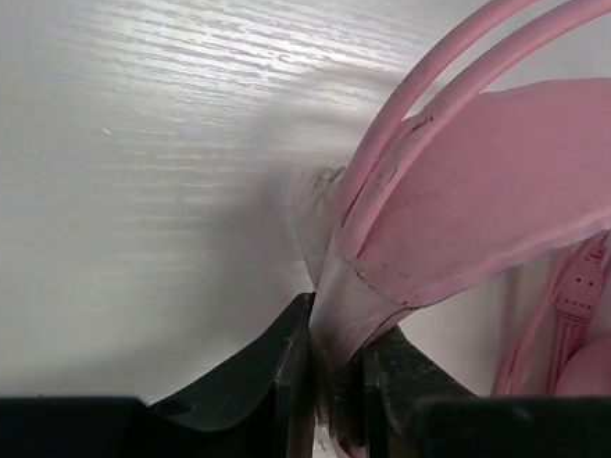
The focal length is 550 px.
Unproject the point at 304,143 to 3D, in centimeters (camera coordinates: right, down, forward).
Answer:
(0.0, -2.6, 16.8)

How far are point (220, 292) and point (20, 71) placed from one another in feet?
0.245

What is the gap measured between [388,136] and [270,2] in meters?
0.075

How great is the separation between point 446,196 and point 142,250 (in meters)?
0.086

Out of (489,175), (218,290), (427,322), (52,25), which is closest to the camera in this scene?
(489,175)

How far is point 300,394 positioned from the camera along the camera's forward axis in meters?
0.104

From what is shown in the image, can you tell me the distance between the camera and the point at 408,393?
7.8 cm

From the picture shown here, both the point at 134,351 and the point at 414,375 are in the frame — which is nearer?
the point at 414,375

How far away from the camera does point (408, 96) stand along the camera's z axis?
0.357ft

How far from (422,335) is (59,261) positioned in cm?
11.9

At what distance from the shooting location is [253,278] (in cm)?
16.5

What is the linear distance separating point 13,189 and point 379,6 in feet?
0.389

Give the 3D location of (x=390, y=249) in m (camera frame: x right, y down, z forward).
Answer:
(0.017, 0.004, 0.105)

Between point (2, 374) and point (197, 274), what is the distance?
0.175ft

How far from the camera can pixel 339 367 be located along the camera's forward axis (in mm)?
107

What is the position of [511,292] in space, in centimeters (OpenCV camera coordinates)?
(8.2, 2.5, 20.8)

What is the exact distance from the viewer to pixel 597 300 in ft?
0.689

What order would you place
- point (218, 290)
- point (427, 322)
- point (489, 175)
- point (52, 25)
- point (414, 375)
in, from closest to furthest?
1. point (414, 375)
2. point (489, 175)
3. point (52, 25)
4. point (218, 290)
5. point (427, 322)

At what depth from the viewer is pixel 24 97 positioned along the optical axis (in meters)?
0.138

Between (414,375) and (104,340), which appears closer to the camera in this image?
(414,375)

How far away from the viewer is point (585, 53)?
215 millimetres

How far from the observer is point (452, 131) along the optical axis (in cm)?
11.5
